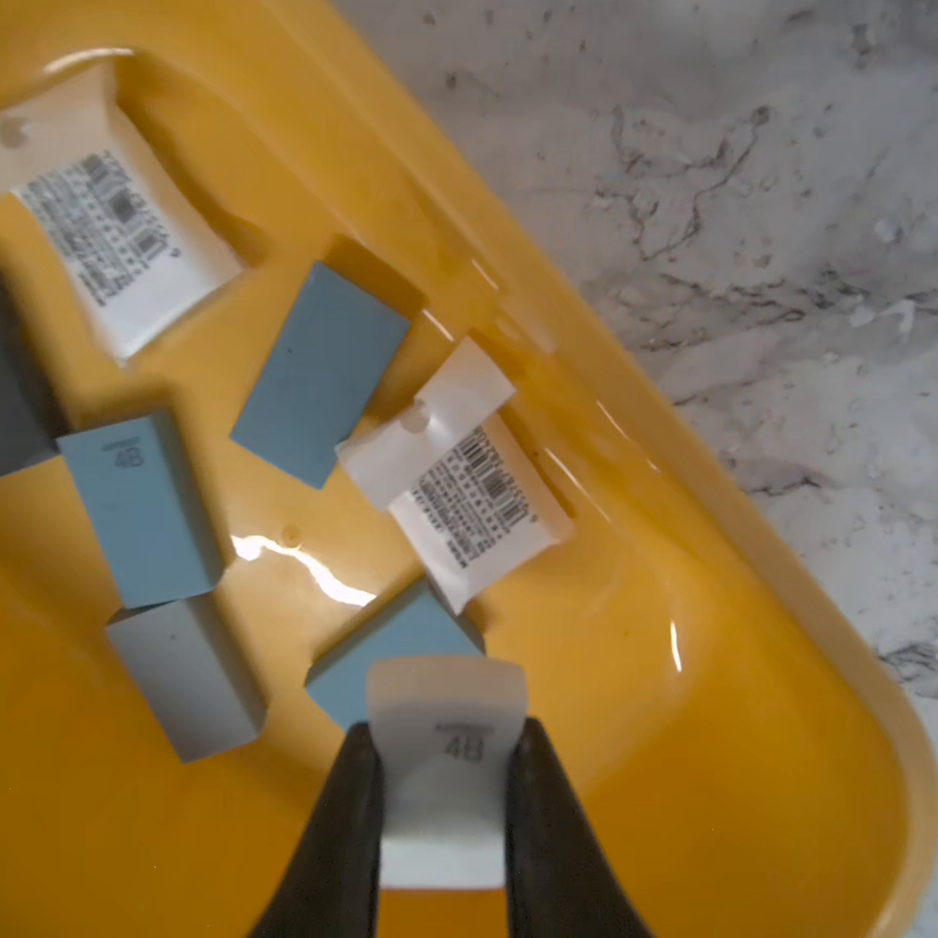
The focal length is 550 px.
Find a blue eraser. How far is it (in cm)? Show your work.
Pixel: (341, 333)
Edge pixels: (271, 463), (364, 291)
Apparent size = sqrt((364 - 271)**2 + (463 - 291)**2) = 196 px
Real size ~ 4.4 cm
Depth = focal length * real size / apparent size = 550 * 4.4 / 196 = 12.3 cm
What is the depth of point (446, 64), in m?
0.121
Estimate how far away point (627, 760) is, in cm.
16.4
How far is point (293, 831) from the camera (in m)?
0.166
